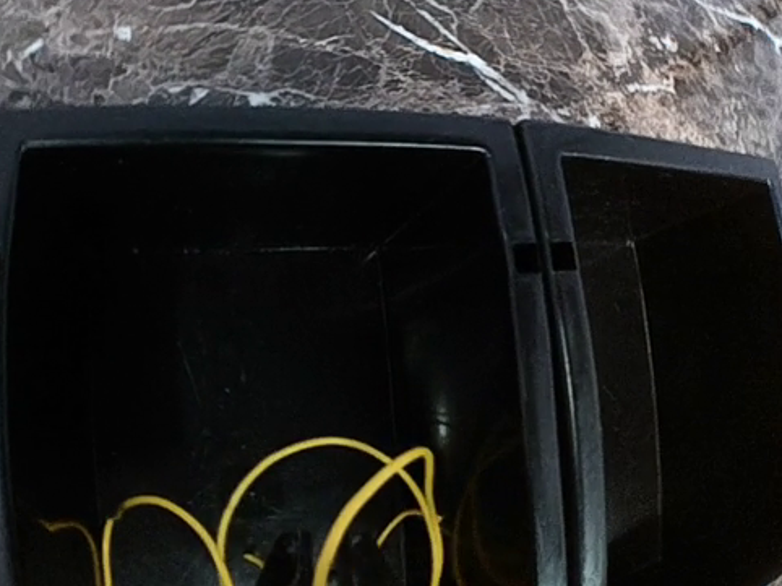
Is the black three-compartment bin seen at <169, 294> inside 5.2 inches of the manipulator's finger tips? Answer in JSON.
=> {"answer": true}
